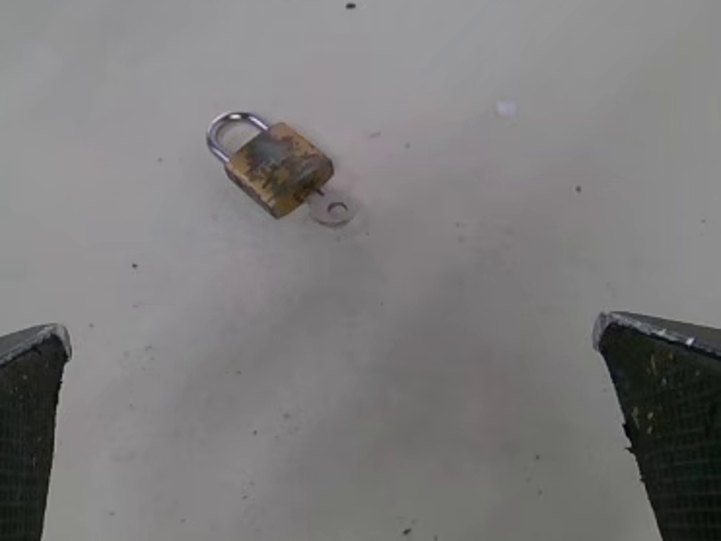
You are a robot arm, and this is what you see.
I'm wondering how far the small key at pixel [329, 207] is from pixel [589, 248]. A rough figure will do. -> 0.07 m
Are the camera and pixel [269, 446] separated by more than 0.1 m? -> yep
Say which is more distant from the camera: pixel [589, 248] or pixel [206, 26]. -> pixel [206, 26]
Not the pixel distance, the real one: how far is pixel [603, 228] from pixel [280, 314]? A rough figure will do. -> 0.08 m
